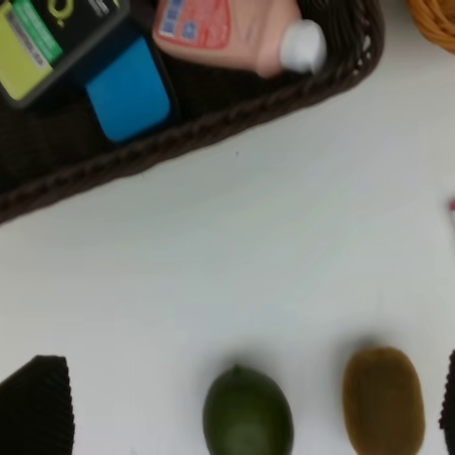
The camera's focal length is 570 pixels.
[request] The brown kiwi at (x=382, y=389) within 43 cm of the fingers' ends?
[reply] yes
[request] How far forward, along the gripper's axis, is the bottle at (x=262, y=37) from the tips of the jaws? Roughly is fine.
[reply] about 22 cm
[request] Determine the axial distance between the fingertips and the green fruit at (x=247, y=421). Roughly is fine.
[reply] about 17 cm
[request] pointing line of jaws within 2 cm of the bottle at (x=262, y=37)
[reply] no
